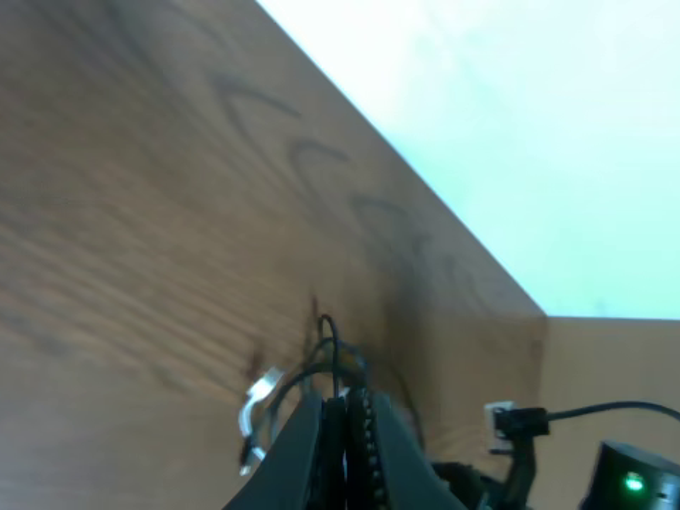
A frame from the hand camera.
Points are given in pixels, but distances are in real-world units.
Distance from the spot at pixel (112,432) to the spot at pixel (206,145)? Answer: About 23.2 centimeters.
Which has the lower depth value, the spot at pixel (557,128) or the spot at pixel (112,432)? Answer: The spot at pixel (112,432).
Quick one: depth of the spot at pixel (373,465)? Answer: About 6.8 centimeters.
